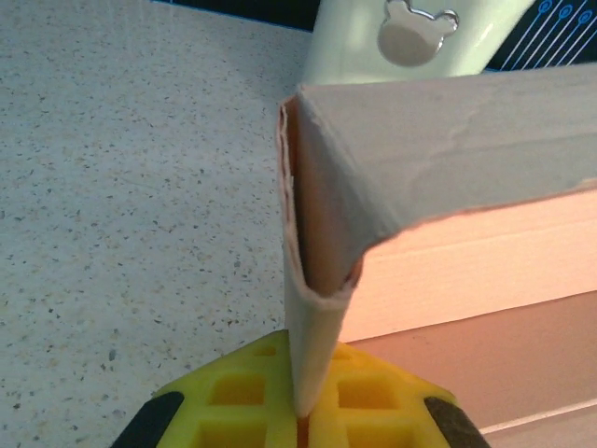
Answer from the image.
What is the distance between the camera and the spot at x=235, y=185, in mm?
275

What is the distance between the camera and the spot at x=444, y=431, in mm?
53

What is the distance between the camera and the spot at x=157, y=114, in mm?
301

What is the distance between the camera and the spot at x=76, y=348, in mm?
182

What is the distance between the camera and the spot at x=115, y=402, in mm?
172

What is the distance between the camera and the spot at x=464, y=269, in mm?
121

